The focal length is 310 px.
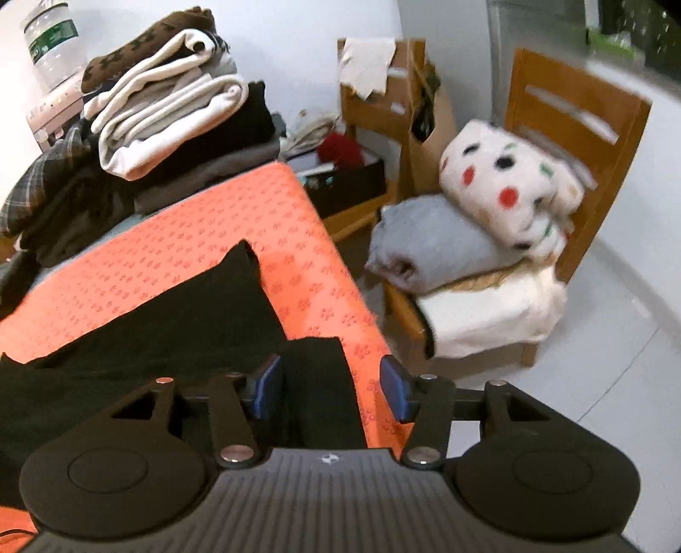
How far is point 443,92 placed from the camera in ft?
2.369

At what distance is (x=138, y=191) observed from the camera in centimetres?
42.4

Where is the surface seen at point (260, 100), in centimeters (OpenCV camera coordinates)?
(-10.3, -26.6, 39.6)

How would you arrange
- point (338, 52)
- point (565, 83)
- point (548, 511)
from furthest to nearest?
1. point (338, 52)
2. point (565, 83)
3. point (548, 511)

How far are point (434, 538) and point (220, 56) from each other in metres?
0.537

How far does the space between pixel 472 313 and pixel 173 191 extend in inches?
23.20

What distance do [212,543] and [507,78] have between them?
1025 millimetres

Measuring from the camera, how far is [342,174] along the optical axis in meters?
0.837

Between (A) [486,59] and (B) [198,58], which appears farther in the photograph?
(A) [486,59]

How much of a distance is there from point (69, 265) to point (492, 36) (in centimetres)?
114.7

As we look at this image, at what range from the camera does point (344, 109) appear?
3.392ft

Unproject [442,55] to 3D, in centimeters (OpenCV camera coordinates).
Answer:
(38.3, -78.7, 83.2)

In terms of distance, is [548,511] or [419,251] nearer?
[548,511]

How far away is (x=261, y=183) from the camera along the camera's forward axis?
41.0 cm

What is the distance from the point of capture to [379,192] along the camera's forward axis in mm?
932

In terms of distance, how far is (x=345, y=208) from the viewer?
909 mm

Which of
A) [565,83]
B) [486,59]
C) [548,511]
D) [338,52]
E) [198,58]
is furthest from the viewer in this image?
[338,52]

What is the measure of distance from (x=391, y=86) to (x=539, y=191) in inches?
22.80

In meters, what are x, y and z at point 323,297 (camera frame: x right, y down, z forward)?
(-0.006, 0.011, 0.252)

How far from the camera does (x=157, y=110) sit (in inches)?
14.14

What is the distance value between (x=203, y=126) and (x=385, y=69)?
0.688 meters

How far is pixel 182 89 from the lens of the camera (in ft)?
1.162
